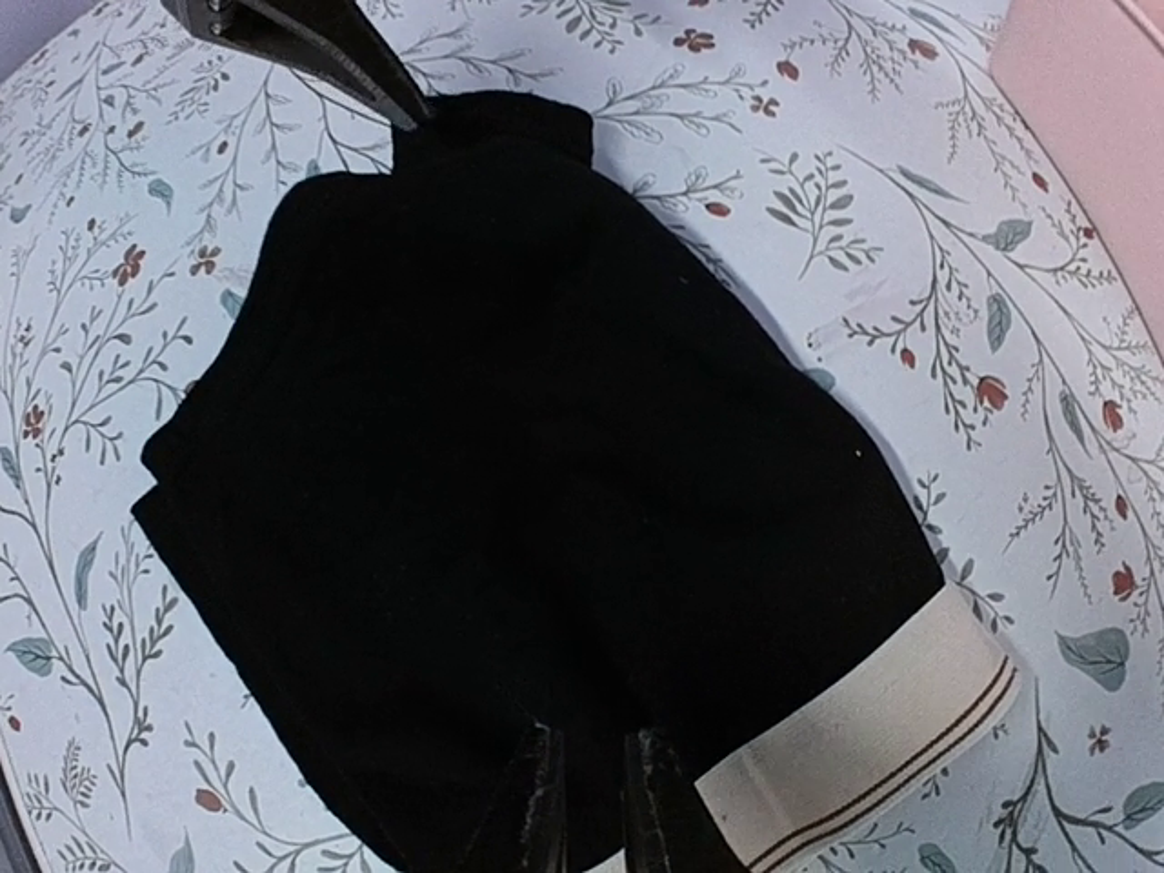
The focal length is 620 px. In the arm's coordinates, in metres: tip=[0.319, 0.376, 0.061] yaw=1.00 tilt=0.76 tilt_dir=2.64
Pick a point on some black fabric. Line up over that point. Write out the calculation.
Black fabric: pixel (499, 477)
Going straight down, the gripper lands at: (606, 712)
Gap right in the image ~ -0.025 m
Gap up in the image ~ 0.059 m
Image right, in the arm's axes = (cos(yaw), sin(yaw)) = (cos(1.00), sin(1.00)) = (0.540, 0.841)
Image up, in the arm's axes = (-sin(yaw), cos(yaw)) = (-0.841, 0.540)
Move = gap right * image right + gap up * image up = -0.025 * (0.540, 0.841) + 0.059 * (-0.841, 0.540) = (-0.063, 0.011) m
New position = tip + move = (0.319, 0.376) + (-0.063, 0.011) = (0.256, 0.387) m
Length of the move = sqrt((-0.063)**2 + 0.011**2) = 0.064 m
Lined up to begin with (within 0.02 m)? 0.064 >= 0.02, so no
